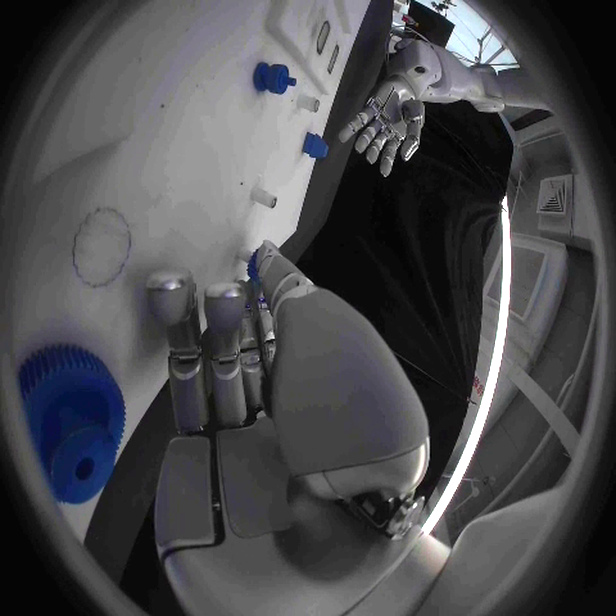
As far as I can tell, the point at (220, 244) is 10.6 cm from the camera.
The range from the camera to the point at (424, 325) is 66.8 cm.
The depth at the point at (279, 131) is 10.5 cm.
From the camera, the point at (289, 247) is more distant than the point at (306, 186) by 7.3 cm.
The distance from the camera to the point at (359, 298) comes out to 72.1 cm.
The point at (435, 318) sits 65.4 cm from the camera.
